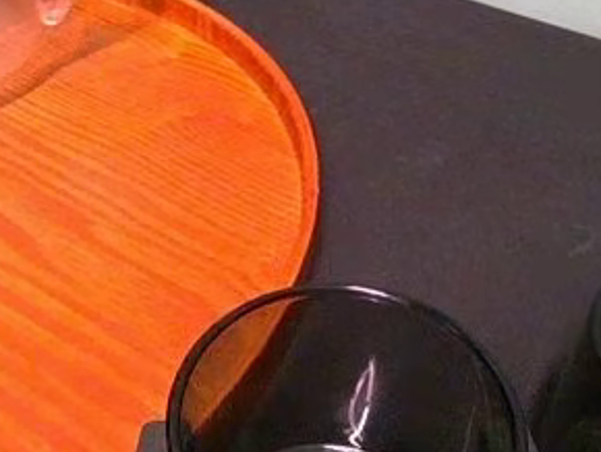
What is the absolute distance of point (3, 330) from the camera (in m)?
0.235

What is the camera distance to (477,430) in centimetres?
17.4

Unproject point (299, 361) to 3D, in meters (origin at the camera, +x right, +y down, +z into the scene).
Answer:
(0.000, 0.031, 0.187)

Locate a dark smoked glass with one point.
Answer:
[347, 411]

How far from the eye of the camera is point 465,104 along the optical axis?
1.116 feet

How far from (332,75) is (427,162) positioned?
7.0 cm

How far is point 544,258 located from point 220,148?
122 mm

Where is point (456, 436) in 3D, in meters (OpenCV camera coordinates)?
(0.034, 0.046, 0.179)

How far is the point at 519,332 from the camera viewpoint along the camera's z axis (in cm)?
24.6

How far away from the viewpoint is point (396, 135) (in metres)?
0.320

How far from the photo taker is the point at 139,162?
0.295 meters

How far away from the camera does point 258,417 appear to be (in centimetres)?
18.7

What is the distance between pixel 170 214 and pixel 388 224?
0.243ft

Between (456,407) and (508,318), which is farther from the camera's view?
(508,318)

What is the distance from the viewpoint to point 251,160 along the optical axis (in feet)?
0.977

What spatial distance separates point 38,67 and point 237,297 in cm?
15.6

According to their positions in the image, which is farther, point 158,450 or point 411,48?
point 411,48

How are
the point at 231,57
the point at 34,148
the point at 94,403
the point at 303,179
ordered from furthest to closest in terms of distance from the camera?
the point at 231,57, the point at 34,148, the point at 303,179, the point at 94,403
